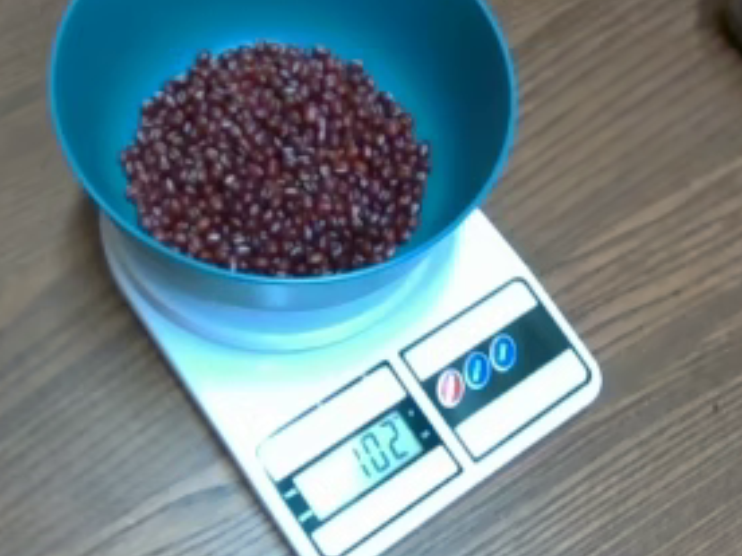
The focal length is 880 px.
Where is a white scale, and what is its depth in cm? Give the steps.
Pixel: (380, 398)
Opposite edges: (204, 411), (488, 222)
Size in the image = sqrt((488 - 204)^2 + (411 - 222)^2) = 341 px
Real size: about 15.0 cm
Depth = focal length * real size / size in the image = 880 * 15.0 / 341 = 38.7 cm
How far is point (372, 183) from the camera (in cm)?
35.4
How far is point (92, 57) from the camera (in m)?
0.326
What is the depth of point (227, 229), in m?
0.341
